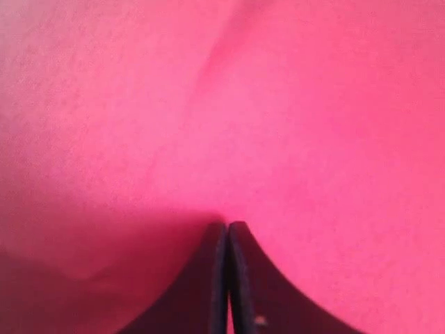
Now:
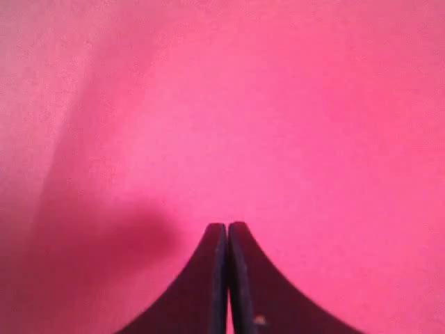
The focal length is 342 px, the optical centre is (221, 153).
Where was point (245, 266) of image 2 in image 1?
on the gripper
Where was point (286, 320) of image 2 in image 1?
on the gripper
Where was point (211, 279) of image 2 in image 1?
on the gripper
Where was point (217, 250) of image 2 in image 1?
on the gripper
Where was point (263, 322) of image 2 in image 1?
on the gripper
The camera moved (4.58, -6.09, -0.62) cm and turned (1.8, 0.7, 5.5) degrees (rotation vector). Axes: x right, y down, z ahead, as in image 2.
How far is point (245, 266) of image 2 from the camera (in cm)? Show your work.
Same point in image 1: it moves with the camera, so can't triangulate
Depth by eye ~ 8.6 cm
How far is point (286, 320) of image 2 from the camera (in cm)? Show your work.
Same point in image 1: it moves with the camera, so can't triangulate
Depth by eye ~ 6.4 cm
